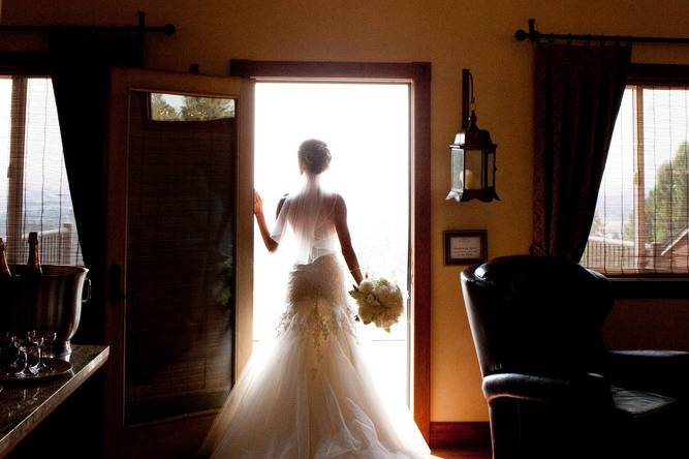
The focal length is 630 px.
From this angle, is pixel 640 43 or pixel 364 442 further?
pixel 640 43

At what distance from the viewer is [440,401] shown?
388cm

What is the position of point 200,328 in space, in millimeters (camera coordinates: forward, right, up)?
(3707, -851, -584)

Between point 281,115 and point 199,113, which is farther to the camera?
point 281,115

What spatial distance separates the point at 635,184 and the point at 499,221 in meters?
0.93

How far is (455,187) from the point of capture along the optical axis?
3643mm

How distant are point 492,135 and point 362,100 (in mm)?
2850

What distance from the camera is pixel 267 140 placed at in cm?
668

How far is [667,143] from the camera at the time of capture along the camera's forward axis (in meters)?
4.00

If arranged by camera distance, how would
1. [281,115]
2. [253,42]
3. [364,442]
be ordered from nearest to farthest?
1. [364,442]
2. [253,42]
3. [281,115]

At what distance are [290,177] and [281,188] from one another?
0.53ft

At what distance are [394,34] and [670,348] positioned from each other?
2.63 meters

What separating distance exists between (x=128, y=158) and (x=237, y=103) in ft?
2.28

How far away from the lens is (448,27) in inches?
152

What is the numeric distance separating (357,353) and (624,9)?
2.69 metres

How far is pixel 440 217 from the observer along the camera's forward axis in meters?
3.86

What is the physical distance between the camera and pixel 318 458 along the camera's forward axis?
304 cm

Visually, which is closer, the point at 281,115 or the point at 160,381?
the point at 160,381

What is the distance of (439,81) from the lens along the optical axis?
3850 mm

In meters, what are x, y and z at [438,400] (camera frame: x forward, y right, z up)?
(3.88, 0.58, -1.06)

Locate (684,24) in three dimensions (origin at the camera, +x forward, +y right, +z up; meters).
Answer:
(3.94, 2.14, 1.29)

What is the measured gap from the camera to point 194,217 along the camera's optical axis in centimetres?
366

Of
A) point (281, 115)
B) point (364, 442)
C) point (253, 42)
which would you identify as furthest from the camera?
point (281, 115)
